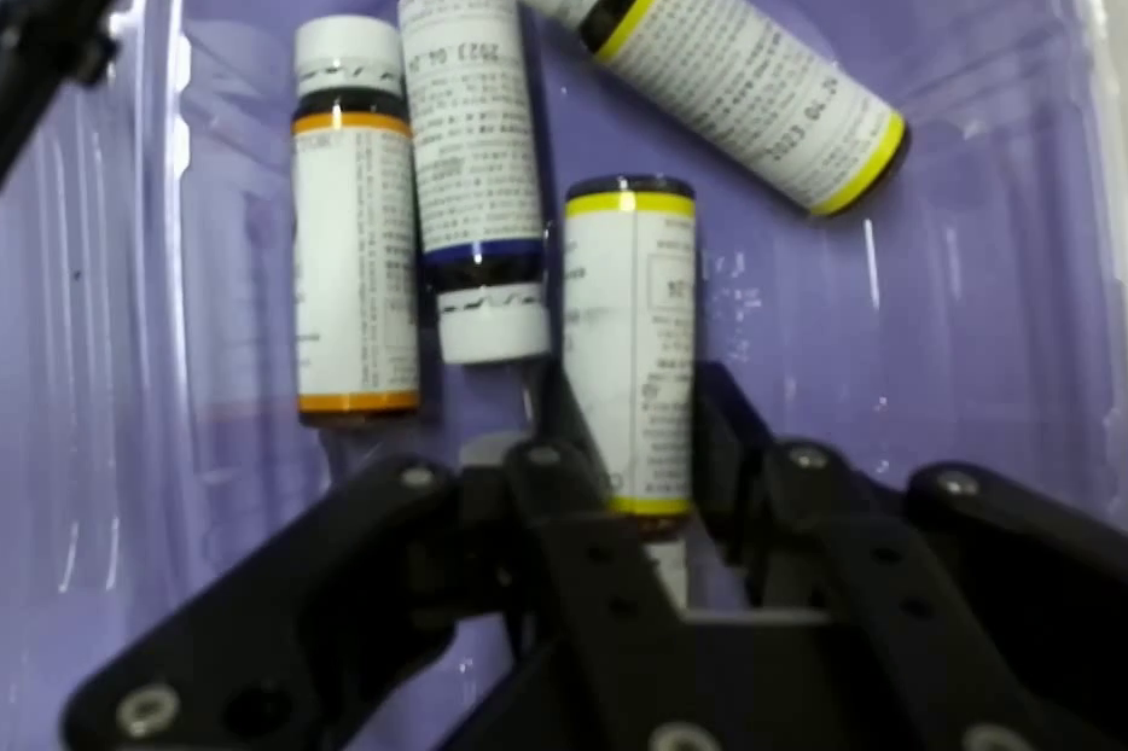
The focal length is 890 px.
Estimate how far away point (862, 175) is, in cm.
16.9
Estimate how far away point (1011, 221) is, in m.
0.19
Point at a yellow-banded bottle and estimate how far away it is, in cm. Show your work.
Pixel: (629, 327)
Edge pixels: (571, 389), (692, 391)
Apparent size = sqrt((692 - 571)^2 + (391 - 389)^2) = 121 px
Real size: about 2.2 cm
Depth = focal length * real size / apparent size = 890 * 2.2 / 121 = 16.2 cm
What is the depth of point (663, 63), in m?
0.16
